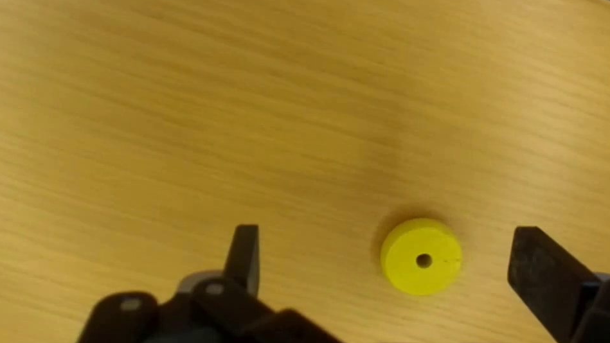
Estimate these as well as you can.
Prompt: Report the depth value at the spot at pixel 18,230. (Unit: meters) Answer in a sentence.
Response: The camera sees the spot at pixel 18,230 at a depth of 0.223 meters.

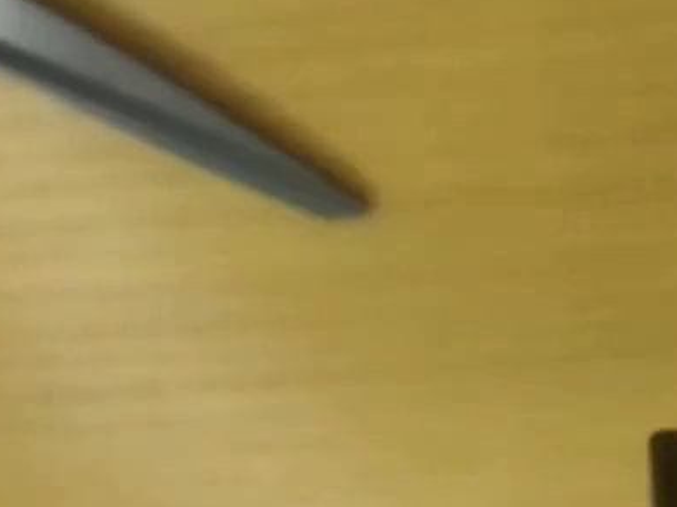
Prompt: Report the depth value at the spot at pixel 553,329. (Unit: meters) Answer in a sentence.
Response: The camera sees the spot at pixel 553,329 at a depth of 0.213 meters.

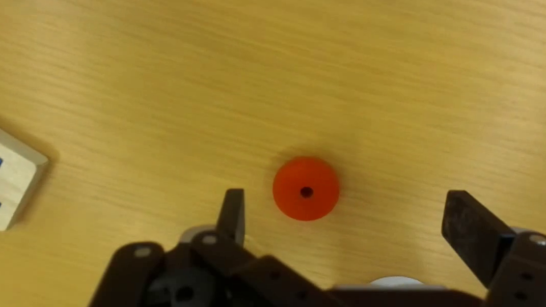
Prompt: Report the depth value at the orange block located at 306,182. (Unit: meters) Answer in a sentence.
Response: The camera sees the orange block located at 306,182 at a depth of 0.207 meters.

